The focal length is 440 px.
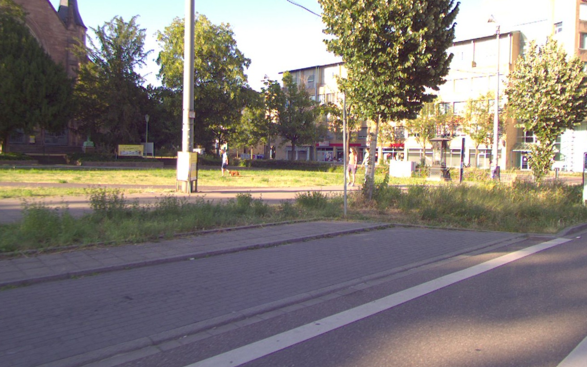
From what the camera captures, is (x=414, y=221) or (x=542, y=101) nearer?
(x=414, y=221)

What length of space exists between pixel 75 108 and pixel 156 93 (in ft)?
25.2

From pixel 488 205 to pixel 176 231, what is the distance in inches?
341

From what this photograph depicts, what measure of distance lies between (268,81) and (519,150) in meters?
41.3

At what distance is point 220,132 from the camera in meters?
66.9

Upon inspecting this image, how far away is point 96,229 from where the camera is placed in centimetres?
744

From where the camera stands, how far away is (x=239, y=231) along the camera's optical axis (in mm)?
8108

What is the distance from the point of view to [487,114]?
63.6 meters

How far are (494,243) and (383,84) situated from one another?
481 centimetres

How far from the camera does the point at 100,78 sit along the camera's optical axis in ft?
136

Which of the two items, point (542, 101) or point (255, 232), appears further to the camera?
point (542, 101)

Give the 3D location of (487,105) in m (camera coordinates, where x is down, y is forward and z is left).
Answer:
(-10.87, 64.77, -27.76)

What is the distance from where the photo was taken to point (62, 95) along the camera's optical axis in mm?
35692

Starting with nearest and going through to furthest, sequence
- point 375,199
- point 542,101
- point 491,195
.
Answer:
1. point 375,199
2. point 491,195
3. point 542,101

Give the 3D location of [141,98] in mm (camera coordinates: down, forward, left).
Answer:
(-8414, 44953, 15773)

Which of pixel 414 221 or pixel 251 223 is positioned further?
pixel 414 221

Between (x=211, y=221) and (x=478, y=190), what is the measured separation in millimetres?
8575

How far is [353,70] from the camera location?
518 inches

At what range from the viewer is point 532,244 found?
8.49 m

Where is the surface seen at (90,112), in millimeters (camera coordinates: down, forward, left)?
(-6408, 40612, 19129)

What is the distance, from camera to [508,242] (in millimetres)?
8721

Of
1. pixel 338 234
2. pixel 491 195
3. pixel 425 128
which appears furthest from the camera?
pixel 425 128

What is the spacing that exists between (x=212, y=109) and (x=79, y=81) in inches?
558
